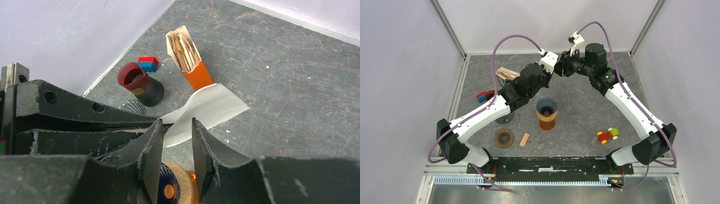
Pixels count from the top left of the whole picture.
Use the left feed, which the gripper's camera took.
> What's the depth to the coffee filter located at (204, 107)?
16.5 centimetres
> distance from the coffee filter located at (204, 107) to the surface at (30, 108)?
12.3 centimetres
> For this image, determine the depth of the surface at (278, 133).
41.9 centimetres
> Camera distance of the surface at (270, 76)?
47.6 centimetres
